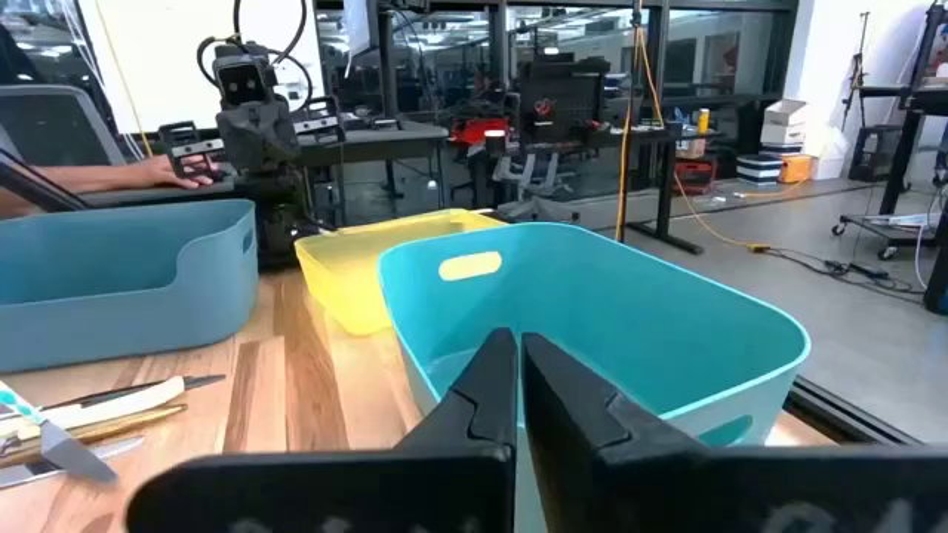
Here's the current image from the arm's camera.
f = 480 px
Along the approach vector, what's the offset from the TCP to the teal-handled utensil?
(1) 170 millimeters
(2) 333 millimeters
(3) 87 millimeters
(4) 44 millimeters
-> 1
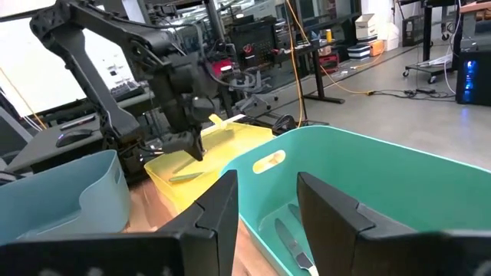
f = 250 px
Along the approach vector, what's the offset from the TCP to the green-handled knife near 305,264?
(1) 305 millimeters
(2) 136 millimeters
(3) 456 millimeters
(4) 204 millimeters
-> 2
